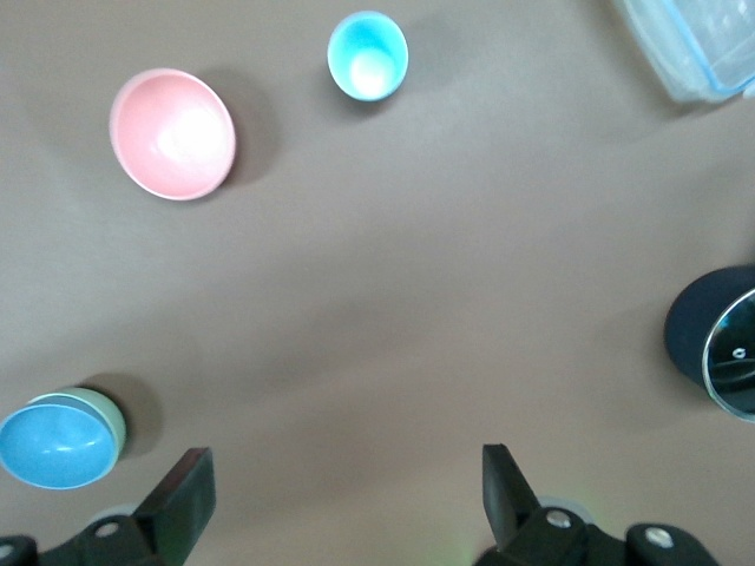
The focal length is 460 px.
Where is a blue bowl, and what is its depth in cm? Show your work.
Pixel: (368, 52)
Edges: (328, 56), (407, 56)
Size in the image = 407 - 328 = 79 px
True size ~ 8.0 cm
Depth = focal length * true size / size in the image = 460 * 8.0 / 79 = 46.6 cm
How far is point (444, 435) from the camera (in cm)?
62.3
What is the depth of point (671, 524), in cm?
64.4
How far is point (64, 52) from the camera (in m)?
0.52
